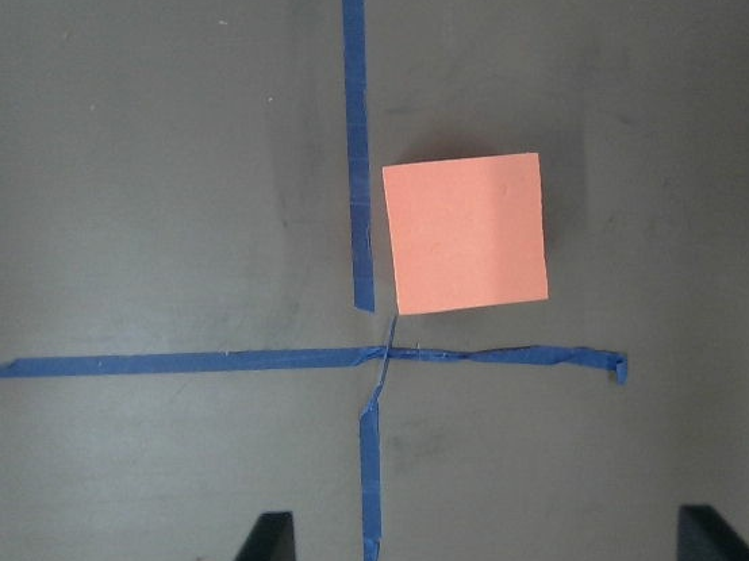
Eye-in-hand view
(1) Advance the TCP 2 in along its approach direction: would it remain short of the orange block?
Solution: Yes.
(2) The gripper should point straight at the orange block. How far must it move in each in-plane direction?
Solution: 0.1 in left / 3.1 in up.
